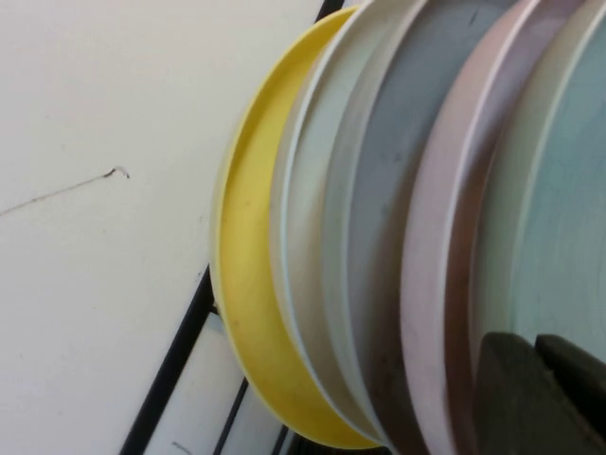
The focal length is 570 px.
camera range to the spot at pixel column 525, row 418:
8.5 cm
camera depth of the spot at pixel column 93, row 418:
26.4 cm
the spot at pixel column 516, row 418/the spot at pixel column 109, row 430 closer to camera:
the spot at pixel column 516, row 418
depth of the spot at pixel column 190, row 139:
28.3 cm
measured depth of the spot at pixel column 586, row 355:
10.4 cm
